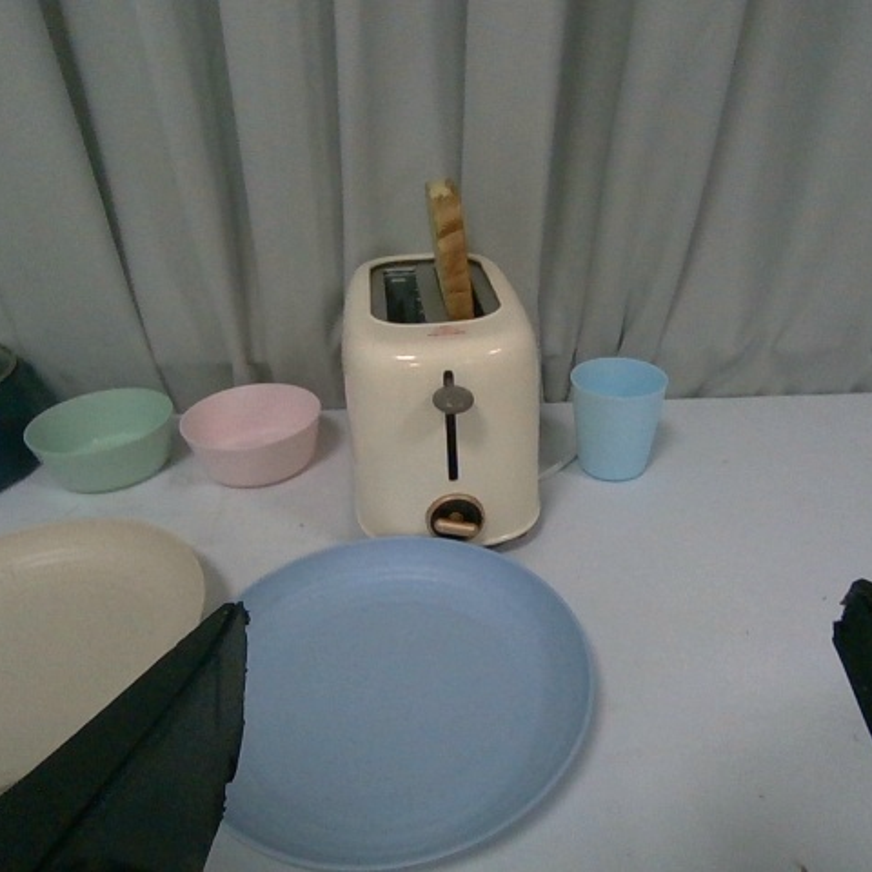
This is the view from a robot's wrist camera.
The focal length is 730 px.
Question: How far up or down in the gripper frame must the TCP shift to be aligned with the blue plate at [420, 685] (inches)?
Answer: Down by 10.0 in.

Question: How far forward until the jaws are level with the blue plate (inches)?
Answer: 8.3 in.

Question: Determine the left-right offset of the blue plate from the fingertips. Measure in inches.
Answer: Left by 1.1 in.

